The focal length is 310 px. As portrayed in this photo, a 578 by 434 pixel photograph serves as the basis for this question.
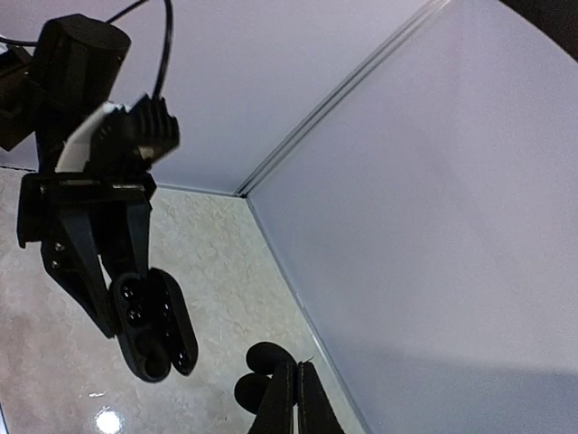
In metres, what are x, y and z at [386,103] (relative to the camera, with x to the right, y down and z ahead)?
(0.243, -0.284, 0.720)

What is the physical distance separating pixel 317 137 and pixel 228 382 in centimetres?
65.0

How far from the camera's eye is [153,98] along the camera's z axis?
0.430 ft

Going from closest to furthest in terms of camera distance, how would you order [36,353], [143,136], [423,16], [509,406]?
[143,136] → [36,353] → [509,406] → [423,16]

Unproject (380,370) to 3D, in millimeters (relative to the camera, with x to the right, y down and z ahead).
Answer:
(227, 387, 685)

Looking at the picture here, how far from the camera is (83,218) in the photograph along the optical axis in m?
0.151

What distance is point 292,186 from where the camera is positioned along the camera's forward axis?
88.5 cm

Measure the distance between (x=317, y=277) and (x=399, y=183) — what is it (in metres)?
0.327

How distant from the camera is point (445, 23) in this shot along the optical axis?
61.8cm

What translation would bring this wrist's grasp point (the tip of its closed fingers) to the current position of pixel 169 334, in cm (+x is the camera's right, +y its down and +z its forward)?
(-6.9, 1.3, 6.2)

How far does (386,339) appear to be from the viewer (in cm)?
68.5

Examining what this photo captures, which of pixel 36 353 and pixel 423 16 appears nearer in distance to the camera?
pixel 36 353

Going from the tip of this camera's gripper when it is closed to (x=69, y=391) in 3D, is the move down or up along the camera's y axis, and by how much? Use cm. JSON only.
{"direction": "down", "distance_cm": 19.8}

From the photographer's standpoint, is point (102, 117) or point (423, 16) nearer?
point (102, 117)

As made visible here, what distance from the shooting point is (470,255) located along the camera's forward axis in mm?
585

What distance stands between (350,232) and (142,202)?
63.1 cm

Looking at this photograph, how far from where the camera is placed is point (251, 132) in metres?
0.787

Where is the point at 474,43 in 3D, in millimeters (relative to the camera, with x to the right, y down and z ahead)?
(449, -418, 576)

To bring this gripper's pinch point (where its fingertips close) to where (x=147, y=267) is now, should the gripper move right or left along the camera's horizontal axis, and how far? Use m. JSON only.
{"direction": "left", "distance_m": 0.090}

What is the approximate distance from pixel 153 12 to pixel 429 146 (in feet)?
2.065

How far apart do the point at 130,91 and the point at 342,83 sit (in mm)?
536

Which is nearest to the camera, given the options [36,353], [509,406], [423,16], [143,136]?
[143,136]

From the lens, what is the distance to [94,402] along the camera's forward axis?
328 mm

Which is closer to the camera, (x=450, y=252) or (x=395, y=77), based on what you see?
(x=450, y=252)

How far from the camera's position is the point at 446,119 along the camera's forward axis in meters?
0.628

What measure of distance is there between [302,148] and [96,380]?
2.464 ft

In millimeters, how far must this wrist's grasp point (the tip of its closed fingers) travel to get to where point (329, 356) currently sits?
746
